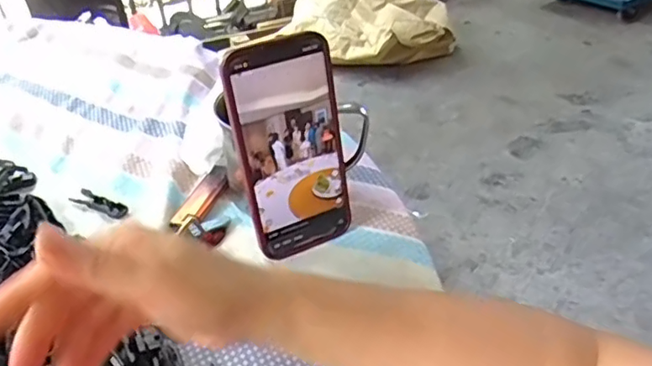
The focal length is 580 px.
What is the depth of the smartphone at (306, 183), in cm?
40.8
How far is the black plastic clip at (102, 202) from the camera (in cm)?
48.6
